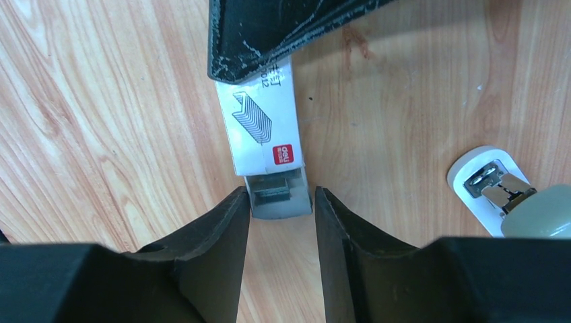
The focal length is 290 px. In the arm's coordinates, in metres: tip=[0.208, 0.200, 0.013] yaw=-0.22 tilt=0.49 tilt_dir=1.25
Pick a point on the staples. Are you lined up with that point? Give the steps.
Staples: pixel (271, 189)
Spot straight below the gripper: (271, 194)
Error right in the picture ≈ 0.000 m
Error up in the picture ≈ 0.008 m
Picture right, in the arm's axes = (cos(yaw), sin(yaw)) = (cos(-0.22), sin(-0.22)) = (0.976, -0.218)
Picture up, in the arm's axes = (-sin(yaw), cos(yaw)) = (0.218, 0.976)
Move = error right × picture right + error up × picture up = 0.000 × (0.976, -0.218) + 0.008 × (0.218, 0.976) = (0.002, 0.008) m
Target = tip + move = (0.208, 0.200) + (0.002, 0.008) = (0.210, 0.208) m
Distance to move = √(0.002² + 0.008²) = 0.008 m
Lined up (within 0.02 m)? 0.008 < 0.02, so yes
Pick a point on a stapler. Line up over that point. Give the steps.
Stapler: pixel (485, 185)
Spot straight below the gripper: (271, 194)
Error right in the picture ≈ 0.106 m
Error up in the picture ≈ 0.007 m
Picture right, in the arm's axes = (cos(yaw), sin(yaw)) = (cos(-0.22), sin(-0.22)) = (0.976, -0.218)
Picture up, in the arm's axes = (-sin(yaw), cos(yaw)) = (0.218, 0.976)
Move = error right × picture right + error up × picture up = 0.106 × (0.976, -0.218) + 0.007 × (0.218, 0.976) = (0.105, -0.016) m
Target = tip + move = (0.208, 0.200) + (0.105, -0.016) = (0.313, 0.184) m
Distance to move = √(0.105² + (-0.016)²) = 0.106 m
Lined up already (within 0.02 m)? 0.106 ≥ 0.02, so no
